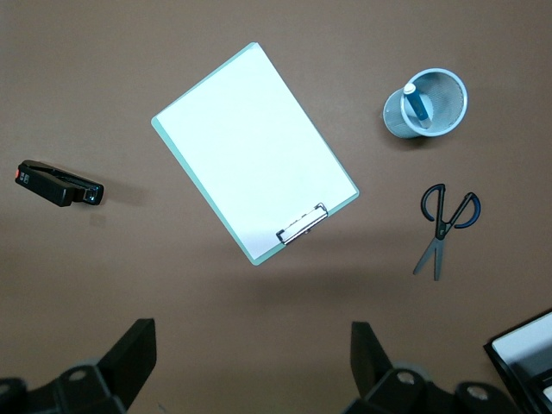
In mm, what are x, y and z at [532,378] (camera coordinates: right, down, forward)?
(403, 269, 525)

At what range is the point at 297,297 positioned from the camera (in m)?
0.585

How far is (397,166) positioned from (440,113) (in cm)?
10.3

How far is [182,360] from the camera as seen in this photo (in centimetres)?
60.9

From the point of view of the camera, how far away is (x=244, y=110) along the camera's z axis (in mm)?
557

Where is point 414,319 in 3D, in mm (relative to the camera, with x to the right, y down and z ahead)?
(237, 193, 577)

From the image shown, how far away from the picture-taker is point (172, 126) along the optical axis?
22.29 inches

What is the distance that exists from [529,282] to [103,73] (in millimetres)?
806

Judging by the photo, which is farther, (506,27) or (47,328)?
(47,328)

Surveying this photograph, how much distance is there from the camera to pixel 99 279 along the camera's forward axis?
0.602 meters

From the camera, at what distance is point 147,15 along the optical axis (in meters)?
0.551

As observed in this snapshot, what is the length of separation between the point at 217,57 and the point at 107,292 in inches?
18.07

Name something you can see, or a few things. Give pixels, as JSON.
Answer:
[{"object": "mesh cup", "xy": [425, 104]}]

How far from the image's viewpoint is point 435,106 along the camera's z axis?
518 mm

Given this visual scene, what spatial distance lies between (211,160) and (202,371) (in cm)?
38.3

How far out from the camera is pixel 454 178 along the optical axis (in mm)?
550

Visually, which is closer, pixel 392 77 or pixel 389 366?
pixel 389 366

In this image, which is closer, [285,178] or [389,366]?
[389,366]
